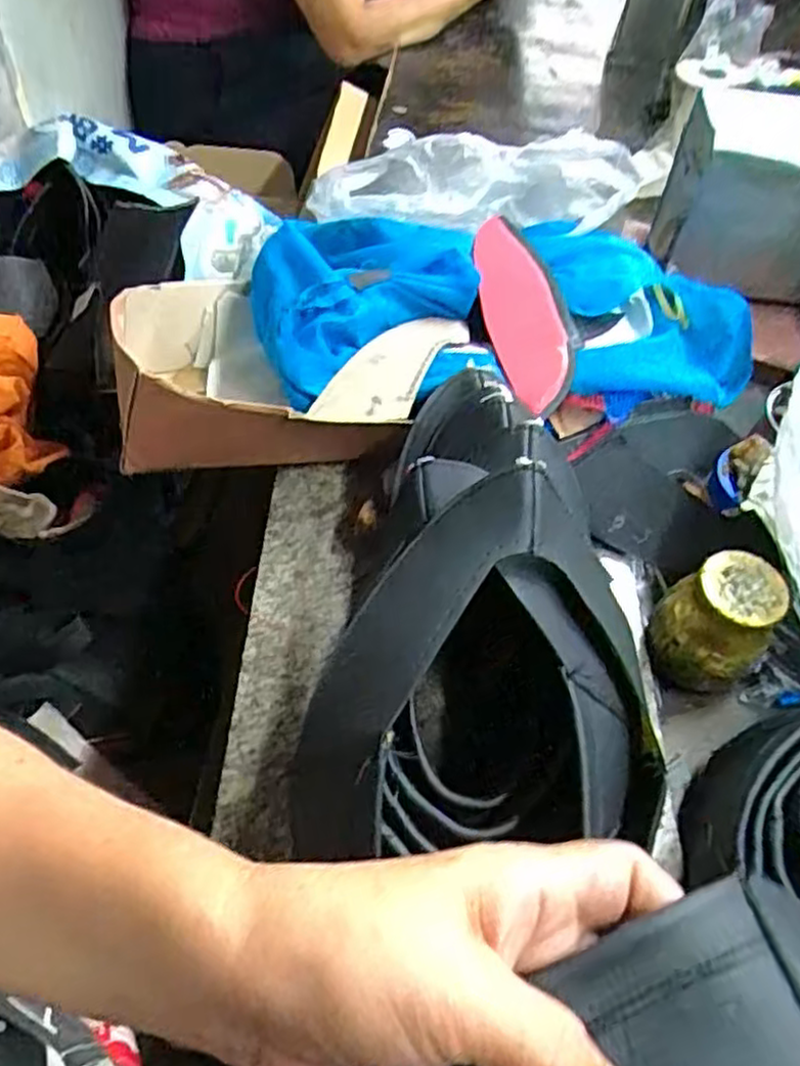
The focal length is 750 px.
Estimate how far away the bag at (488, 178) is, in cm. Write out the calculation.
Endpoints: (311, 185), (665, 183)
Real size ≈ 30.1 cm
Apparent size = √((665 − 311)² + (185 − 183)²) = 354 px
Distance from the camera = focal length × real size / apparent size = 750 × 30.1 / 354 = 63.8 cm
